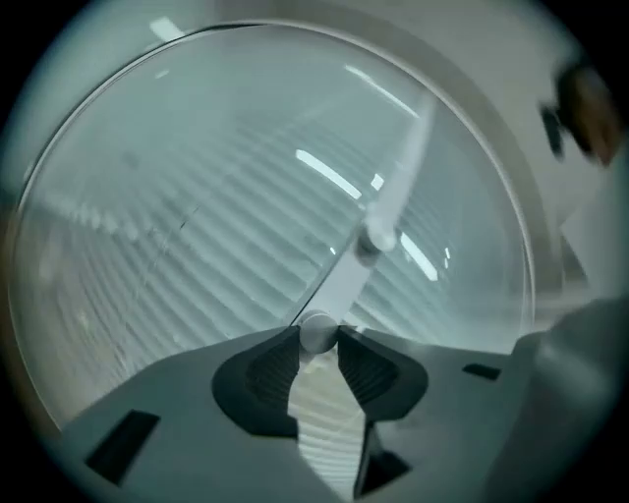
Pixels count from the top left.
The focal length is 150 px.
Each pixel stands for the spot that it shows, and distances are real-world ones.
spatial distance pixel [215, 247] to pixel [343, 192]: 16.0 centimeters
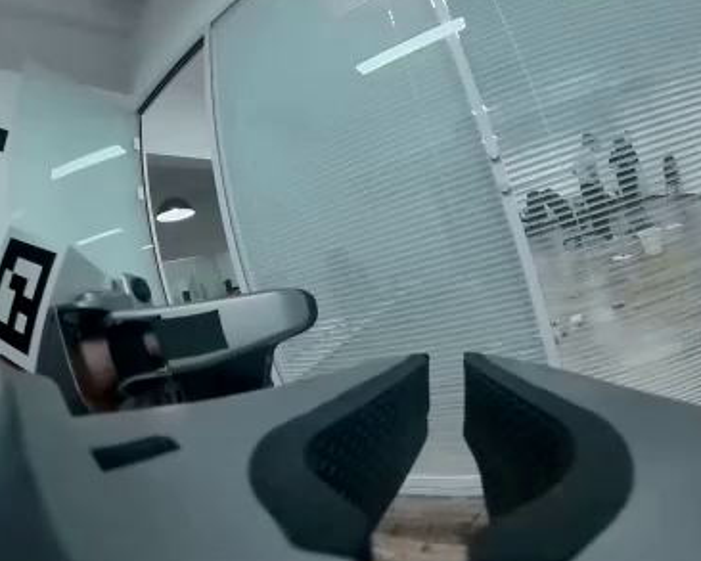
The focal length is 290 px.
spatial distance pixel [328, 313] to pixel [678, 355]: 125.4 centimeters
